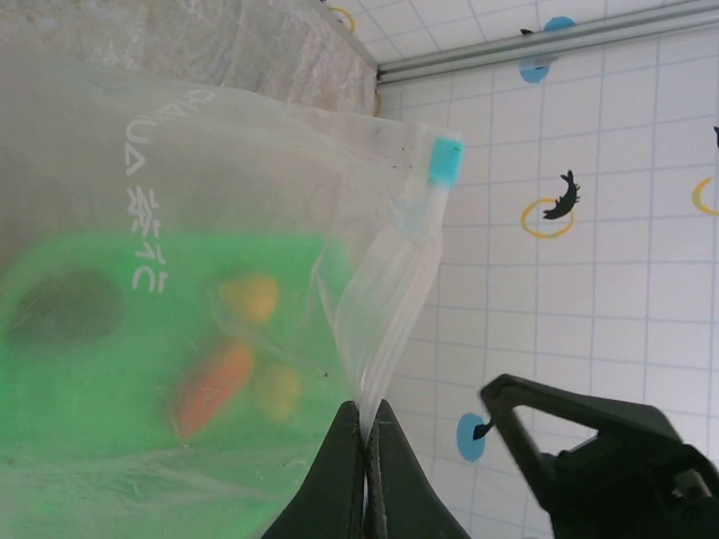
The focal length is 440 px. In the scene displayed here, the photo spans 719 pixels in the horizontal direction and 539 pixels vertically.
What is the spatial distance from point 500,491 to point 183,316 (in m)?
0.632

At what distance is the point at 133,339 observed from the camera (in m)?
0.326

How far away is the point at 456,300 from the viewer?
2.571 feet

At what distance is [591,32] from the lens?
68.7 centimetres

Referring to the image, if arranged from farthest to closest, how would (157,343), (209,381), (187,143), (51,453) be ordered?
(187,143)
(209,381)
(157,343)
(51,453)

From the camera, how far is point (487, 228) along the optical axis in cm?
76.9

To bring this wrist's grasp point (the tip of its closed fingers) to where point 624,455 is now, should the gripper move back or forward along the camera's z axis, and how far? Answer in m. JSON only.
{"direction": "forward", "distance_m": 0.084}

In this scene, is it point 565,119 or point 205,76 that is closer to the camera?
point 205,76

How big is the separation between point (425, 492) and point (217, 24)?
0.523 m

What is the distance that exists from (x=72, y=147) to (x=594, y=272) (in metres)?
0.697

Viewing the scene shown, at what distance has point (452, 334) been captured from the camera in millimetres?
783

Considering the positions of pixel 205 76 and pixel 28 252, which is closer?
pixel 28 252

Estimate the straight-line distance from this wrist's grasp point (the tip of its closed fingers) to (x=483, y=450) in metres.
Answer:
0.740

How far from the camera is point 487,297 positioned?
0.761 m

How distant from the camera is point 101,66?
35.6cm

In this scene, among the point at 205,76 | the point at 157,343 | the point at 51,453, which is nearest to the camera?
the point at 51,453

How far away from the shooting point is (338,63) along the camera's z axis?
2.237ft

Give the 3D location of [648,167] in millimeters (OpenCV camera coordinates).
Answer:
(443, -158, 665)

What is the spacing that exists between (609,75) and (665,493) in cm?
71.2

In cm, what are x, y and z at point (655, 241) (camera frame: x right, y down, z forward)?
(44.6, -4.5, 65.5)

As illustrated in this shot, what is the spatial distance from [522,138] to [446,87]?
7.03 inches

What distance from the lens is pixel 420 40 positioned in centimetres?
76.5

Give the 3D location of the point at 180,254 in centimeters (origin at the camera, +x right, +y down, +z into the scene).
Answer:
(-14.6, -1.4, 36.1)

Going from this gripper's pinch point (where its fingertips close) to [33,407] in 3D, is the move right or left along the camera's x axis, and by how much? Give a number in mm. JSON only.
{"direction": "left", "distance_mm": 209}

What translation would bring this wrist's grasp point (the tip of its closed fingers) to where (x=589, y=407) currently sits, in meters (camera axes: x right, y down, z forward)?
(0.090, 0.020, 0.077)

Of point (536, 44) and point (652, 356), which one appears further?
point (536, 44)

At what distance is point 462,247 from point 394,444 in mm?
739
